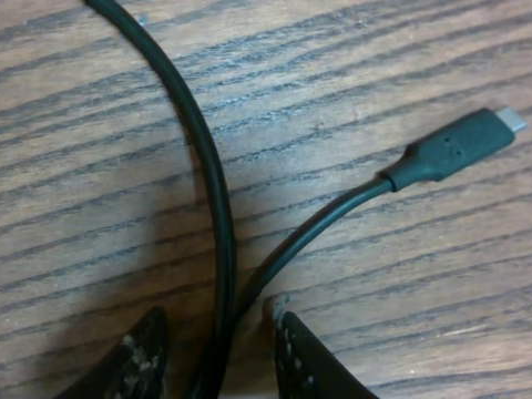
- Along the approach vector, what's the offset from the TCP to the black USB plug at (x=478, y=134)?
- Around 2.7 cm.
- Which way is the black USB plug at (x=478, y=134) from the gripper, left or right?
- Right.
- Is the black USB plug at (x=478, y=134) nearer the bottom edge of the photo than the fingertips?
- No.
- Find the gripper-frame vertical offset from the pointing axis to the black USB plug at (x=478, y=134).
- Up: 4.5 cm.
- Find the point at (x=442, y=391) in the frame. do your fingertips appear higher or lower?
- Higher.
